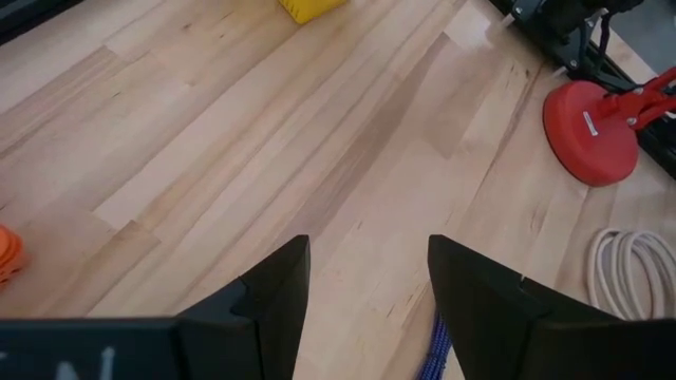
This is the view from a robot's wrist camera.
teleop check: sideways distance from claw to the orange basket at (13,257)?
left by 185 mm

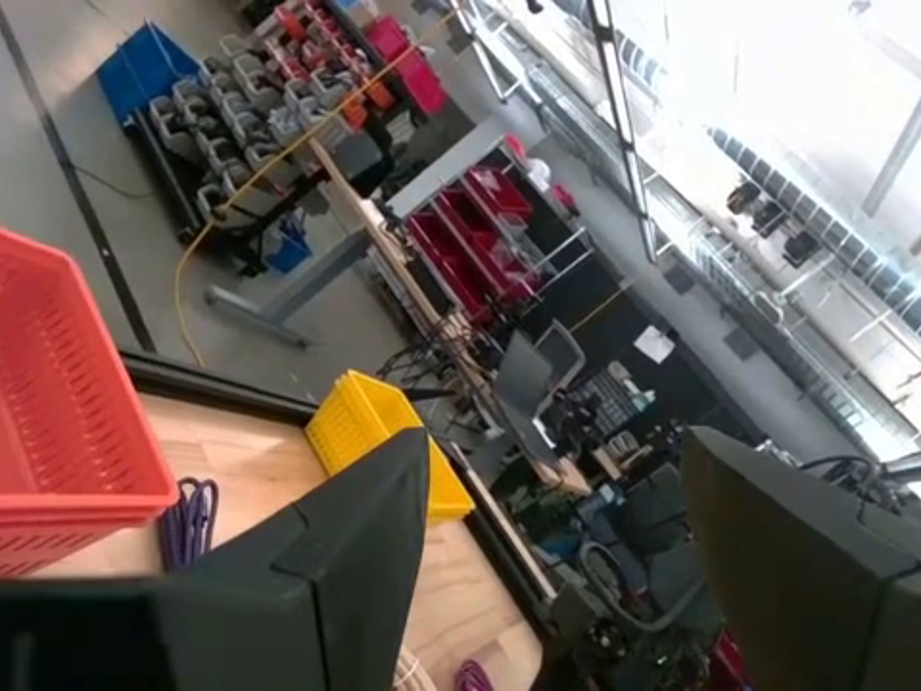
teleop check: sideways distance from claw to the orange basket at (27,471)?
left by 230 mm

